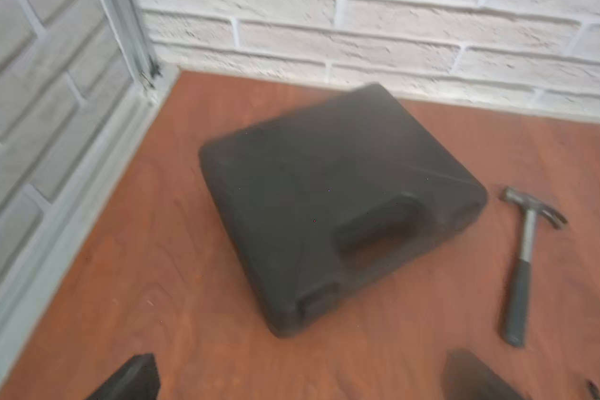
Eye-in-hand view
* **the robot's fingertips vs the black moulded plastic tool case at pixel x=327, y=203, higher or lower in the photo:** lower
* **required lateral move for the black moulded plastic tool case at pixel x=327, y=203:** right
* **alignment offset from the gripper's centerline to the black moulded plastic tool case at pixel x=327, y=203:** right by 20 mm, down by 63 mm
